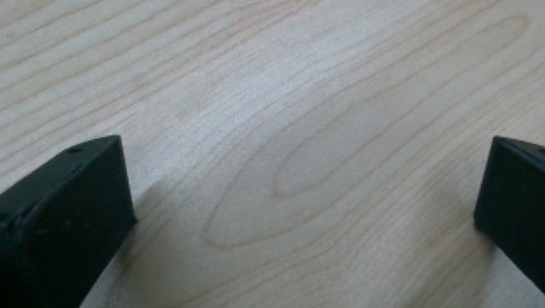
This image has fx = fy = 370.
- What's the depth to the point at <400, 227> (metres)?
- The point at <400, 227> sits about 0.097 m away.
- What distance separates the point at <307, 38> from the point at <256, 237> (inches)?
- 2.6 in or so.
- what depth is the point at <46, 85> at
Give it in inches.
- Approximately 4.5 in.
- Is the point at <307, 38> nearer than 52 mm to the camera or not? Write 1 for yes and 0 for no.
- 0
